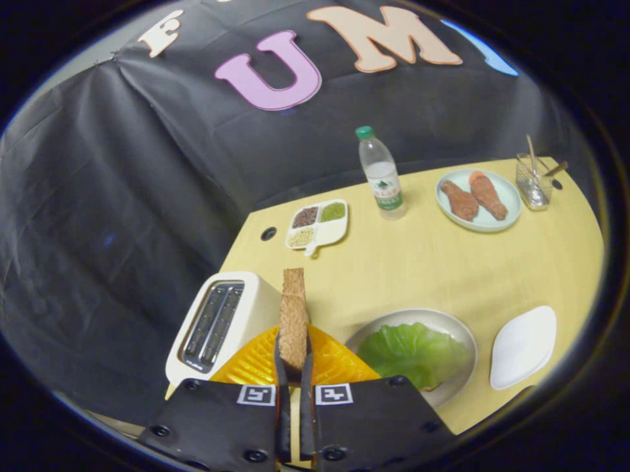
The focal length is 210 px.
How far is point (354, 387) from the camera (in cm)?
6.4
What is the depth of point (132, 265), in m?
0.522
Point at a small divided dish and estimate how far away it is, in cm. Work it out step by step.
Pixel: (327, 231)
Opposite edges: (285, 242), (348, 209)
Apparent size = √((348 − 285)² + (242 − 209)²) = 71 px
Real size ≈ 17.7 cm
Distance = focal length × real size ÷ apparent size = 210 × 17.7 ÷ 71 = 52.4 cm
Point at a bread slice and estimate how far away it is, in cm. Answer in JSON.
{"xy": [289, 336], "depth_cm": 10.4}
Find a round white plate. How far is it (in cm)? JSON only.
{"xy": [440, 322], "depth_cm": 22.9}
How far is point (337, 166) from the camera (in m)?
0.601
